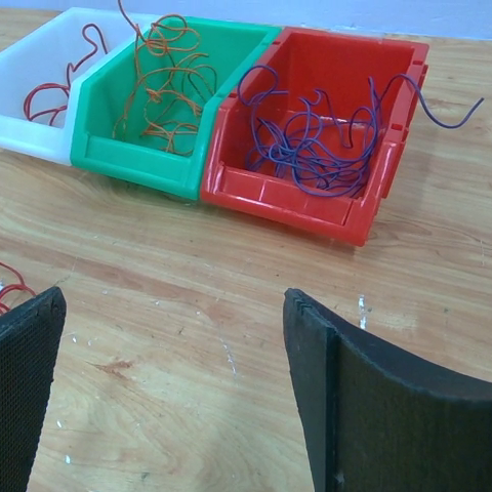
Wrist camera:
1. For the green plastic bin located at (130,158) to come early in a sideways sweep across the picture, which side should the sweep start on, left or right?
A. right
B. left
B. left
2. If the camera pans steadily, which direction, right or left, keeps the white plastic bin located at (28,66) in view the longest?
A. left
B. right
A. left
3. Starting from the middle of the photo, should the arm slide left or right to touch the green plastic bin located at (130,158)?
A. right
B. left
B. left
